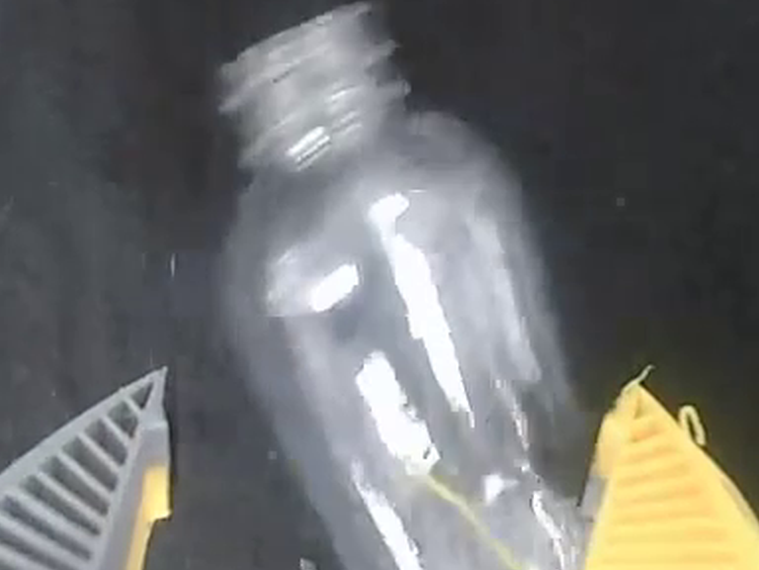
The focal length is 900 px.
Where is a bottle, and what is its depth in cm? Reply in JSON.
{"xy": [333, 230], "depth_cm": 13.9}
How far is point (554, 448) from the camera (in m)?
0.146
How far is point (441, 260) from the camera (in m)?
0.137
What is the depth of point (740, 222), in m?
0.142
